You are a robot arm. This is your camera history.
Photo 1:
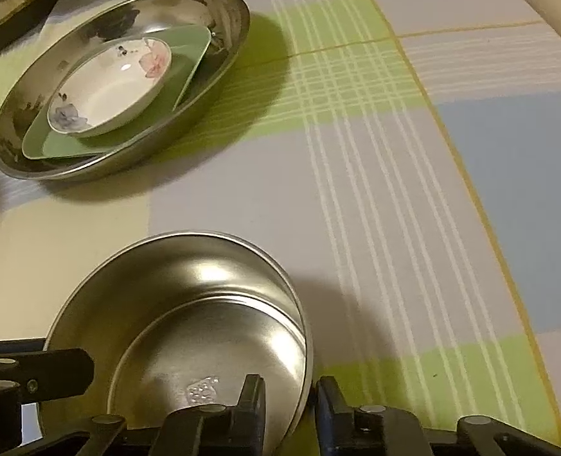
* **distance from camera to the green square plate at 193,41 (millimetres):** 348
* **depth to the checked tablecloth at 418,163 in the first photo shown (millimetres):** 250
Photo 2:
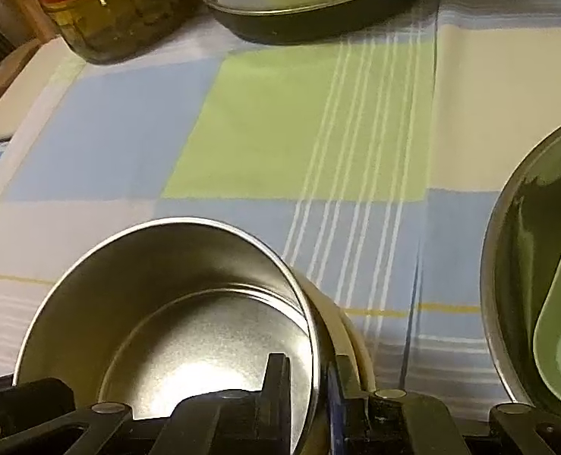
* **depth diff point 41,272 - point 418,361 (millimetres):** 128
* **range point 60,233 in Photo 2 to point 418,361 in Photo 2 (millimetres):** 275
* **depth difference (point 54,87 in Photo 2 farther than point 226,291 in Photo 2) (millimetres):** 337
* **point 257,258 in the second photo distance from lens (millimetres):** 179
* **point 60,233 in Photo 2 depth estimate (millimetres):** 399
